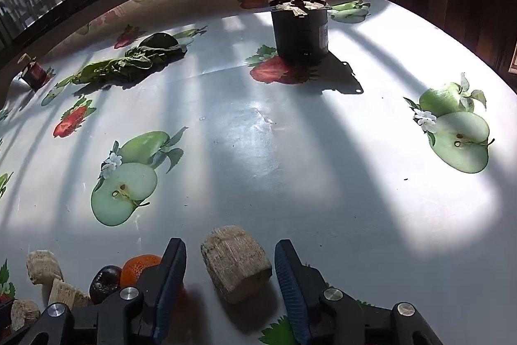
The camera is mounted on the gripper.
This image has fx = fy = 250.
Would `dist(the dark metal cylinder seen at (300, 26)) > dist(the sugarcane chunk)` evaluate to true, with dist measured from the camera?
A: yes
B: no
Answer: A
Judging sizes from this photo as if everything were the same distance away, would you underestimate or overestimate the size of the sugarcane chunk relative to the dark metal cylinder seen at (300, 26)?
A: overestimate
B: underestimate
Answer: A
